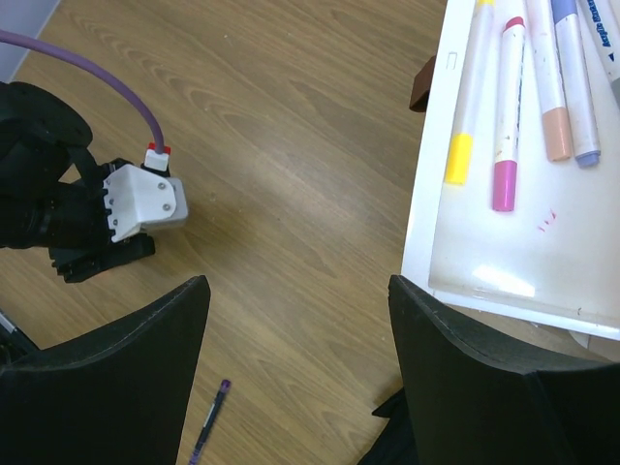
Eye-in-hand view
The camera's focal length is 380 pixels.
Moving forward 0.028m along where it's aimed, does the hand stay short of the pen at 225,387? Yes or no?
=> yes
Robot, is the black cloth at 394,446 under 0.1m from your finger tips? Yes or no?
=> no
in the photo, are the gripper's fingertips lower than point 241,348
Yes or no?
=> no
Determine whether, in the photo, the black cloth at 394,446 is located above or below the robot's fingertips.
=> below
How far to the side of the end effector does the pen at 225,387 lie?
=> 0.094m to the left
